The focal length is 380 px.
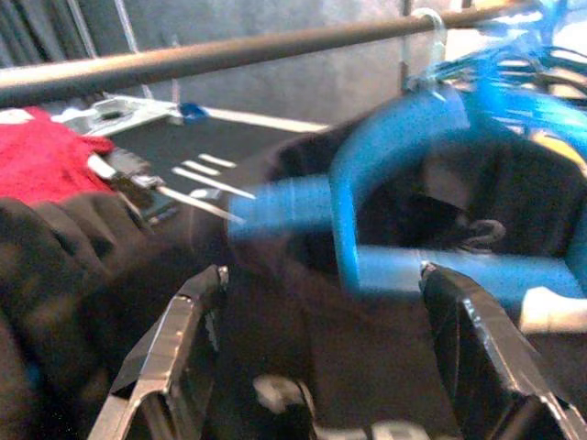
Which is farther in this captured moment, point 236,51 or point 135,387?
point 236,51

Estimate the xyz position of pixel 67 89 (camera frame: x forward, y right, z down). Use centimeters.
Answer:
(19.6, -12.0, -6.8)

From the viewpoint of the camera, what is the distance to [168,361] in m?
0.070

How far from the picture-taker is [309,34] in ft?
0.996

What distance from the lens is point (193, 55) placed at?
0.242 meters

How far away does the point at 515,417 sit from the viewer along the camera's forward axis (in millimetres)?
65

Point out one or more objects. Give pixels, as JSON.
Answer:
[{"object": "blue hook", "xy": [365, 151]}]

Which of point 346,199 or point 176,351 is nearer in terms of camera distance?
point 176,351

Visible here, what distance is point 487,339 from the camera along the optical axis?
7.3 centimetres

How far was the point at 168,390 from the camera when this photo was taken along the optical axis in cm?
6.6

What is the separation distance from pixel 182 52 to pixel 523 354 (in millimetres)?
243

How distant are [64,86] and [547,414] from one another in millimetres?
233

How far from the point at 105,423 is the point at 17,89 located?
186 millimetres

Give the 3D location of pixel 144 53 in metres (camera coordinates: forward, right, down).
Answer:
(0.227, -0.092, -0.101)

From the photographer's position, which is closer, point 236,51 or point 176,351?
point 176,351

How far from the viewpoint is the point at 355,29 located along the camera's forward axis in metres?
0.337

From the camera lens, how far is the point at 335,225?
142mm
